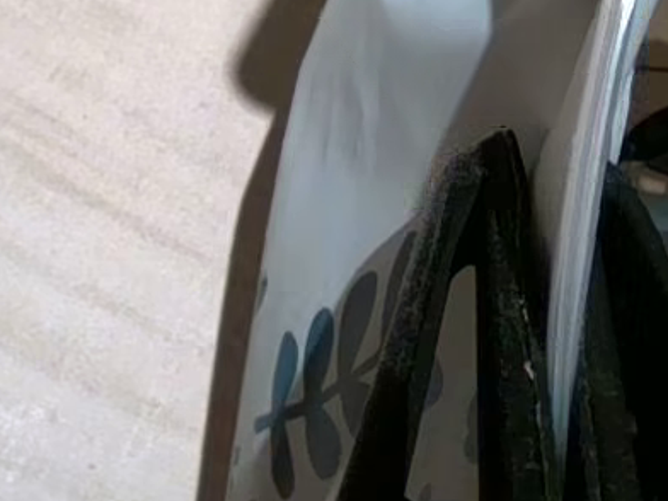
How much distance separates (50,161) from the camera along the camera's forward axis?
222mm

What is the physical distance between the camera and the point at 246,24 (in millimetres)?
240

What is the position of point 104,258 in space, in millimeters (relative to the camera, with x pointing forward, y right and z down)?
(220, -44, 1)

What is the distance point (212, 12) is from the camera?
239 millimetres

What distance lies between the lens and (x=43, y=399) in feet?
0.691

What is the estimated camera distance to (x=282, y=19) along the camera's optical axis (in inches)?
9.55

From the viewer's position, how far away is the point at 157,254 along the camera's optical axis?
0.223 metres

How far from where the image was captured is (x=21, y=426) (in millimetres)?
209

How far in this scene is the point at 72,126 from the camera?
0.737ft

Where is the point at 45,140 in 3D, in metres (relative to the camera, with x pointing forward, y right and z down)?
(0.223, -0.056, -0.022)

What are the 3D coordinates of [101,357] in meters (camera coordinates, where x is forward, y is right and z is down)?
(0.215, -0.043, 0.020)

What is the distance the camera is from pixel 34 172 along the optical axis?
221mm

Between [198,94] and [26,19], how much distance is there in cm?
3.7
